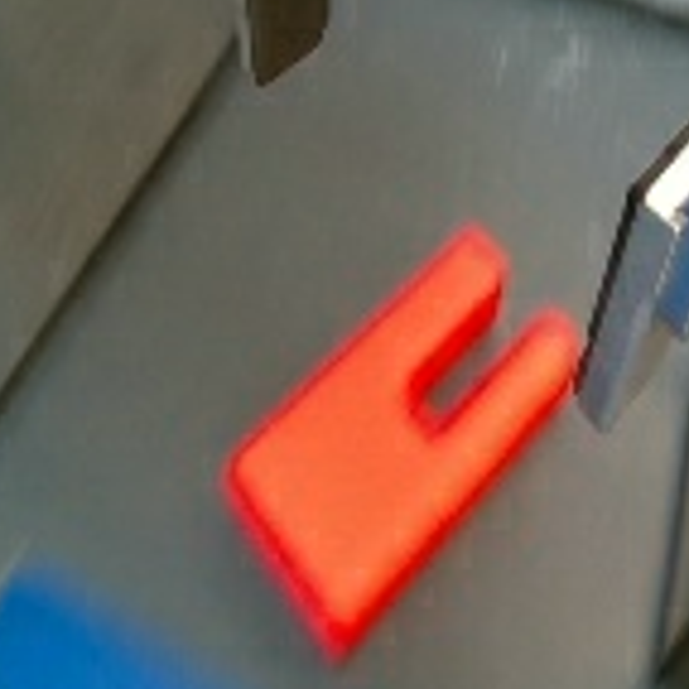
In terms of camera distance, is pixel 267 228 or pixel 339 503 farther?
pixel 267 228

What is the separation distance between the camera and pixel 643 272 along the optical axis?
0.375 ft

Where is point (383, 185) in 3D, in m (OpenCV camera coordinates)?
(0.015, -0.046, 0.291)

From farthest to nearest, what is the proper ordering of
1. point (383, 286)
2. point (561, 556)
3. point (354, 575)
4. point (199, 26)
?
point (199, 26)
point (383, 286)
point (561, 556)
point (354, 575)

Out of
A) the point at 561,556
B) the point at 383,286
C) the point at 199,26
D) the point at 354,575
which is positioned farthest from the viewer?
the point at 199,26

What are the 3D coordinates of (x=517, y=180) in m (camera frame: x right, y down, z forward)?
(0.068, -0.048, 0.291)

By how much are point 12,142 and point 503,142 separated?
18.0 cm

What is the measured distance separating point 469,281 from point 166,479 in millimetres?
107

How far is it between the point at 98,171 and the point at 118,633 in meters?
0.15

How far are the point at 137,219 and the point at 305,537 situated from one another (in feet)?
0.41

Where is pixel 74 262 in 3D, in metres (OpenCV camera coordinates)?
(-0.092, -0.021, 0.264)

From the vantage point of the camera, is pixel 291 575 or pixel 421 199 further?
pixel 421 199

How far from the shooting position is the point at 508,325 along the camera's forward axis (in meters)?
0.26

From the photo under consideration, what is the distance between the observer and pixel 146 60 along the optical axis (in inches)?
11.40

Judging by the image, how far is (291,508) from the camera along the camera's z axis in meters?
0.21

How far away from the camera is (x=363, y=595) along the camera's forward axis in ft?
0.66

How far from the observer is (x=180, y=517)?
9.09 inches

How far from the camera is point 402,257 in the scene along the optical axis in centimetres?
27.5

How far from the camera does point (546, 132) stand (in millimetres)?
303

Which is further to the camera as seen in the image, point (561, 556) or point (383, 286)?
point (383, 286)

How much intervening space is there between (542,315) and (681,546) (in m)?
0.07

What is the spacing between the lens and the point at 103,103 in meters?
0.28
